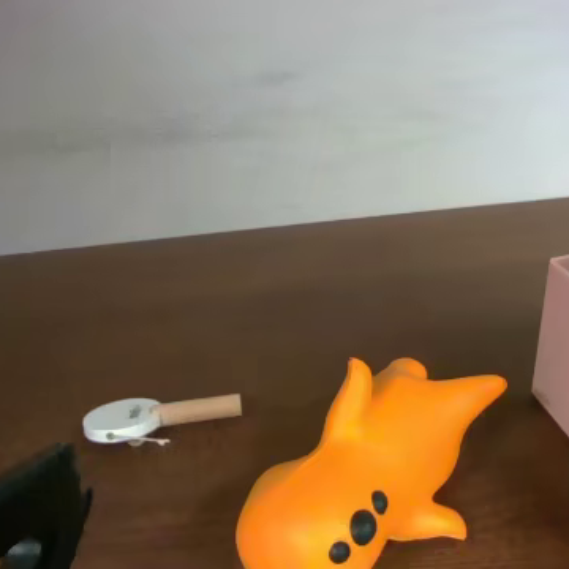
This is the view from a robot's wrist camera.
1. Suppose you list the objects from nearest to farthest relative to the camera. Is the tan wooden handle listed later than the orange toy?
[A] no
[B] yes
B
2. Would the camera flash's light be weaker by the time it reached the tan wooden handle than at the orange toy?
[A] yes
[B] no
A
3. Suppose something hits the tan wooden handle on the side opposite the orange toy. Does the tan wooden handle move left or right in the image?
[A] right
[B] left
A
4. With the photo rotated by two full turns, is the tan wooden handle to the left or right of the orange toy?
[A] right
[B] left
B
